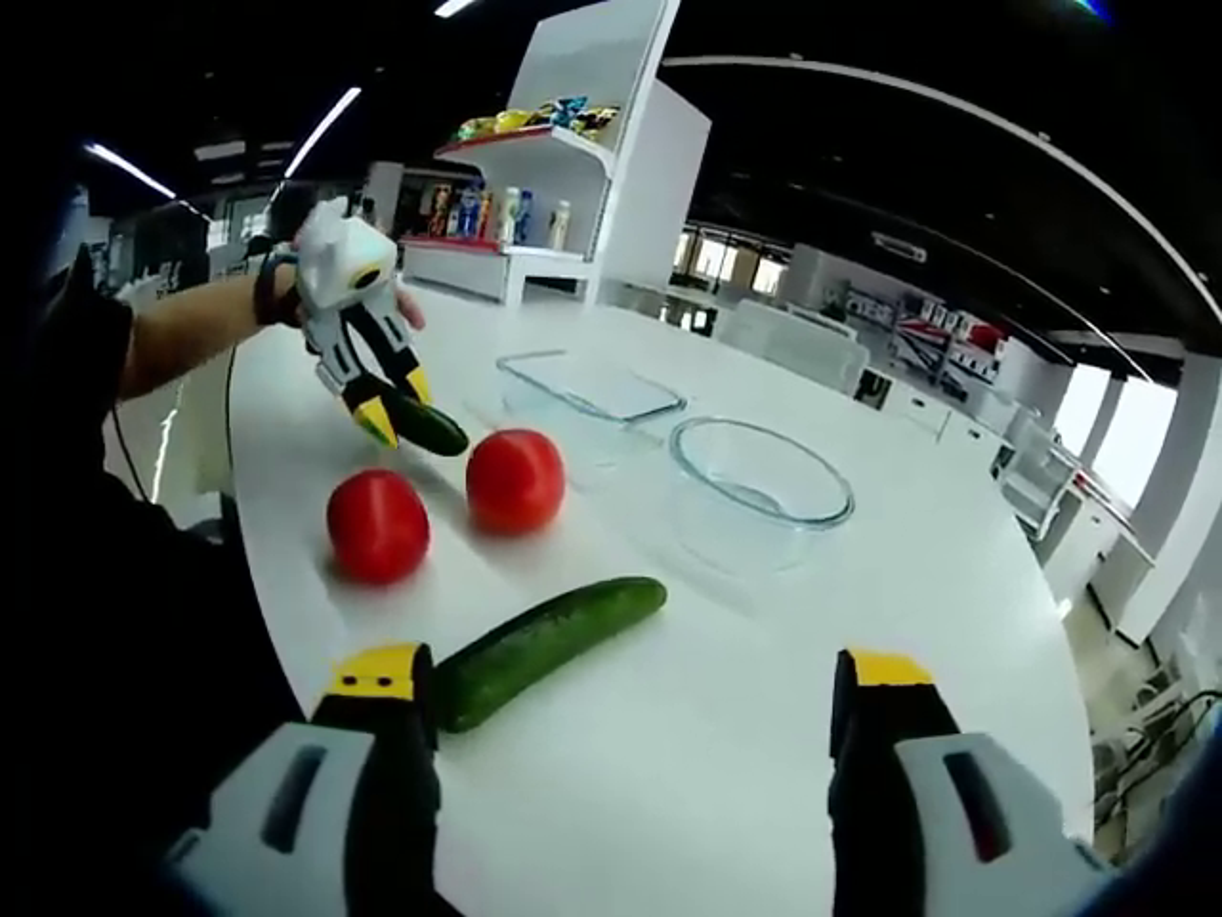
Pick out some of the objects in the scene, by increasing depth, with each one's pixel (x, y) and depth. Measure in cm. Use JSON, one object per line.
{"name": "red tomato", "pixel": [377, 524], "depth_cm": 19.0}
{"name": "red tomato", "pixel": [514, 478], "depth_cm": 25.5}
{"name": "round glass bowl", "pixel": [749, 497], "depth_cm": 39.8}
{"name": "white display shelf", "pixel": [522, 155], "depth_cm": 102.2}
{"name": "white chair", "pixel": [810, 350], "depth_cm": 108.3}
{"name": "white cabinet", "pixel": [615, 205], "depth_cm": 112.7}
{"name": "white cabinet", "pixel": [902, 400], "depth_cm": 191.9}

